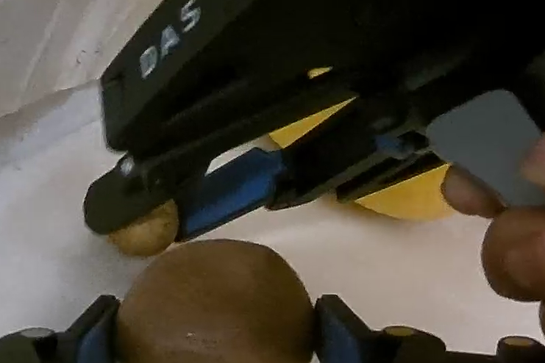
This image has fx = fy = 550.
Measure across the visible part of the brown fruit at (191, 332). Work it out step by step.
Actual size: about 4.9 cm
Opposite edges: (117, 329), (313, 338)
Size in pixels = sqrt((313 - 117)^2 + (338 - 329)^2) = 196 px
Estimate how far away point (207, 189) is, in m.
0.183
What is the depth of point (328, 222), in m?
0.283
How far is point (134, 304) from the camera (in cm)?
13.2
